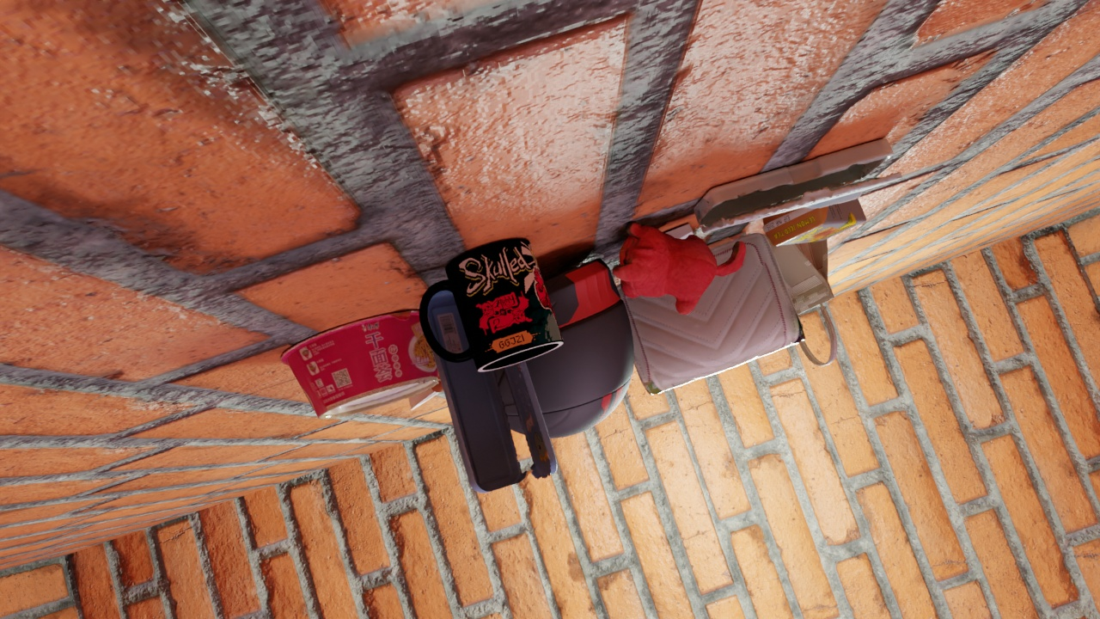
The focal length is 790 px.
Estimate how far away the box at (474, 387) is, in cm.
77.1
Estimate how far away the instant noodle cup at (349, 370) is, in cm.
88.1
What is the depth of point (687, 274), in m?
0.751
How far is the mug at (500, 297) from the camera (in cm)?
70.9
